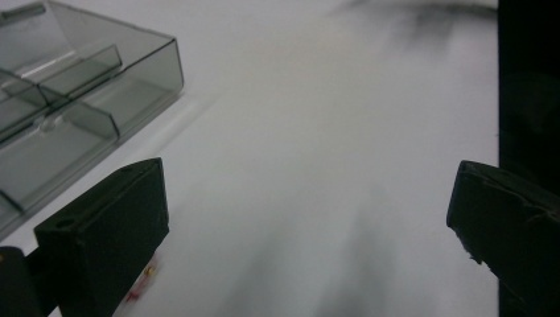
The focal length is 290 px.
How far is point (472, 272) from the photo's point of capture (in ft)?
0.456

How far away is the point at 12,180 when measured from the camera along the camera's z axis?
0.126 meters

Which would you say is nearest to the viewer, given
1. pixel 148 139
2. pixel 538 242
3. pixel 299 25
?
pixel 538 242

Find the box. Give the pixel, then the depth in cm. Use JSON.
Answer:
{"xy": [73, 112], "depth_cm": 13.8}

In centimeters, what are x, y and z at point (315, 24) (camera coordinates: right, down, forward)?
(3.8, -14.8, 31.5)

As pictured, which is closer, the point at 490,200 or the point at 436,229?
the point at 490,200

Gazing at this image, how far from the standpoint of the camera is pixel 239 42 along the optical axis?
0.279m

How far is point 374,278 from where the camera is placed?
135mm

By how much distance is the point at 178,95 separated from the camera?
218 mm

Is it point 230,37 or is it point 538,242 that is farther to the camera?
point 230,37

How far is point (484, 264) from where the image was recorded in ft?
0.462

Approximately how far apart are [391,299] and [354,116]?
0.415ft

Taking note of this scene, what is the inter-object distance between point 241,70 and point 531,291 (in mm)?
229

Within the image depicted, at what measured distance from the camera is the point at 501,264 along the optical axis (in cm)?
6.9

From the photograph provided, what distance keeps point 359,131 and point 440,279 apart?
0.104 m

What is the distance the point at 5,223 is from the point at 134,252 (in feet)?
0.368

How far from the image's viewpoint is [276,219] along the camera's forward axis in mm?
153

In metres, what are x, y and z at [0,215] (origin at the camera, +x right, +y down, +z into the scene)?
(-0.127, 0.026, 0.129)
